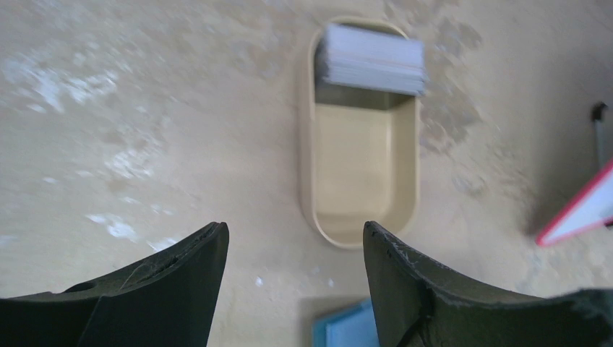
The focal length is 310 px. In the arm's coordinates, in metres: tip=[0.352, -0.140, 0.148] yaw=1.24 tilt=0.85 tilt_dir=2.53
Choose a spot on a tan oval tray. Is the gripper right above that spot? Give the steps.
Tan oval tray: pixel (311, 144)
Where the gripper would land: (255, 200)
Offset right in the image ≈ 0.042 m
Offset up in the image ≈ 0.048 m
Image right, in the arm's axes = (cos(yaw), sin(yaw)) = (cos(1.24), sin(1.24)) = (0.325, 0.946)
Image up, in the arm's axes = (-sin(yaw), cos(yaw)) = (-0.946, 0.325)
Move = offset right × image right + offset up × image up = 0.042 × (0.325, 0.946) + 0.048 × (-0.946, 0.325) = (-0.032, 0.055) m
New position = tip + move = (0.352, -0.140) + (-0.032, 0.055) = (0.320, -0.085) m
Distance to move = √((-0.032)² + 0.055²) = 0.064 m
Lined up (within 0.02 m)? 0.064 ≥ 0.02, so no
